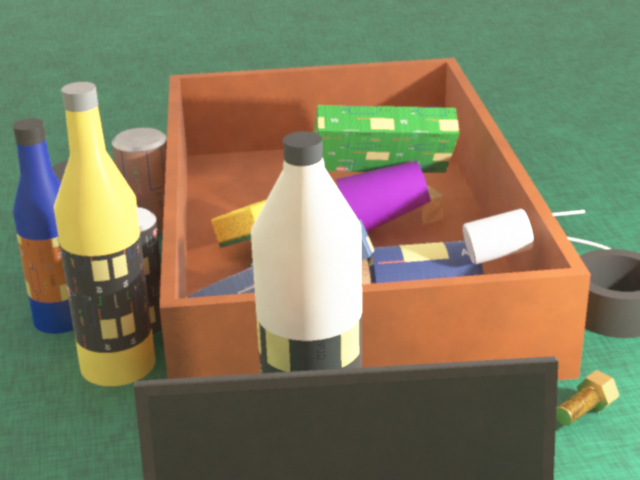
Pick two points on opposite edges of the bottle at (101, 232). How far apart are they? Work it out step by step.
Real size ≈ 7.4 cm
Edge pixels: (59, 239), (138, 227)
Size in pixels = sqrt((138 - 59)^2 + (239 - 227)^2) = 80 px
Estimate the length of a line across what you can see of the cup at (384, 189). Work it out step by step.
Real size ≈ 6.1 cm
Edge pixels: (375, 170), (397, 216)
Size in pixels = sqrt((397 - 375)^2 + (216 - 170)^2) = 51 px
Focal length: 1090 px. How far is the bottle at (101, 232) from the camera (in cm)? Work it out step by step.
Depth = focal length * real size / size in pixels = 1090 * 7.4 / 80 = 100.8 cm
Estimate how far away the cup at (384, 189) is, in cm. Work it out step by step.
Depth = focal length * real size / size in pixels = 1090 * 6.1 / 51 = 130.4 cm
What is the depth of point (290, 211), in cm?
83.4
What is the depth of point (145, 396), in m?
0.77
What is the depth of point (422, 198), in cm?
129.6
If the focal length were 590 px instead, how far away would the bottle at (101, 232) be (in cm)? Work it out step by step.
Depth = focal length * real size / size in pixels = 590 * 7.4 / 80 = 54.6 cm
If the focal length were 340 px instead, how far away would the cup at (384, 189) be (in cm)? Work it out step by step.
Depth = focal length * real size / size in pixels = 340 * 6.1 / 51 = 40.7 cm
